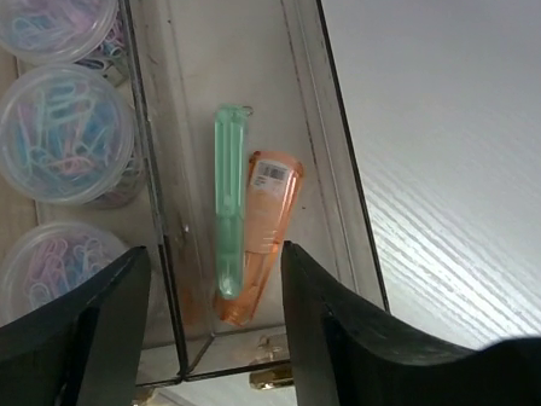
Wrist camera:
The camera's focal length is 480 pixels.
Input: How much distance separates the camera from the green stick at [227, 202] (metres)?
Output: 0.204 metres
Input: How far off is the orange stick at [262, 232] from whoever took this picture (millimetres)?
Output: 224 millimetres
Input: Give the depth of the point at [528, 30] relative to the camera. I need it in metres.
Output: 0.242 metres
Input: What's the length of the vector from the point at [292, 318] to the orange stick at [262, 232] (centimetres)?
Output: 10.3 centimetres
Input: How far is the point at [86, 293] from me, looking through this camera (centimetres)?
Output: 10.0 centimetres
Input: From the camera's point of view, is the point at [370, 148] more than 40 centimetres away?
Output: no
